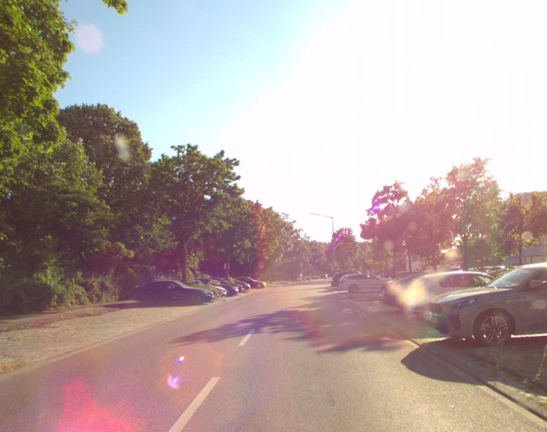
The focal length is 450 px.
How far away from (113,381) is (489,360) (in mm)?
5858

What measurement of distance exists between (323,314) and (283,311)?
2636 millimetres

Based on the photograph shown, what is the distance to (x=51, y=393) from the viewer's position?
251 inches

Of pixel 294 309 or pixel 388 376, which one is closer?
pixel 388 376

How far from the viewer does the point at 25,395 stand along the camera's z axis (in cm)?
636

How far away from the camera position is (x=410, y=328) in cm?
1150

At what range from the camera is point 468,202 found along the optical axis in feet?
95.2

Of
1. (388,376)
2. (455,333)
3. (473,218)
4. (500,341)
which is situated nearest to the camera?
(388,376)

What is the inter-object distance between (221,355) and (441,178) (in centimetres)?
2466

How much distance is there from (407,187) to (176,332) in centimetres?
1779

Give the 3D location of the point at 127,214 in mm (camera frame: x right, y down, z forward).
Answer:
(-11066, 44, 35609)

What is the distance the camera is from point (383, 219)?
2549cm

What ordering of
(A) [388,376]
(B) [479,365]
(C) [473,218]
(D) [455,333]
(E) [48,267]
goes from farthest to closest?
(C) [473,218]
(E) [48,267]
(D) [455,333]
(B) [479,365]
(A) [388,376]

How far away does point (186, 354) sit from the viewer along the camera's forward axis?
8816 millimetres

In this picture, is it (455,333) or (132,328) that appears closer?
(455,333)

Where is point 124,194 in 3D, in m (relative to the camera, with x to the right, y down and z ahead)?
(-10.85, -1.45, 34.49)

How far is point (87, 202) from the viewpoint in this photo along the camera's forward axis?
2841 cm

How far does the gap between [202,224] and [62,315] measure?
14373mm

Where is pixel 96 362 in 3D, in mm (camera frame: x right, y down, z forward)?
(-3353, 2774, 8567)

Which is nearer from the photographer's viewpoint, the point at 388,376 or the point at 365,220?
the point at 388,376

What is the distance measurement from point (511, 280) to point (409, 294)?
16.4 feet

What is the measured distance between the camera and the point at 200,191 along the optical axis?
26.7 metres

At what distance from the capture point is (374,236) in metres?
25.6
